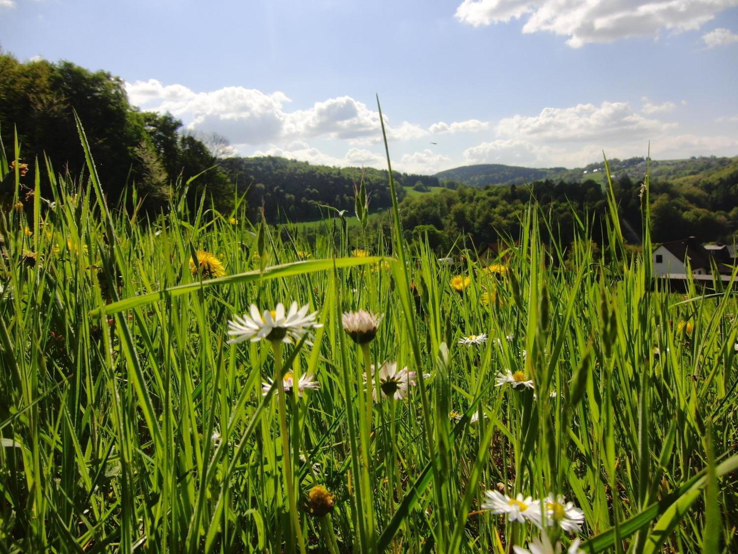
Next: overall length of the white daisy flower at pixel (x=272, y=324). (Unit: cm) Looks like 2.2 centimetres.
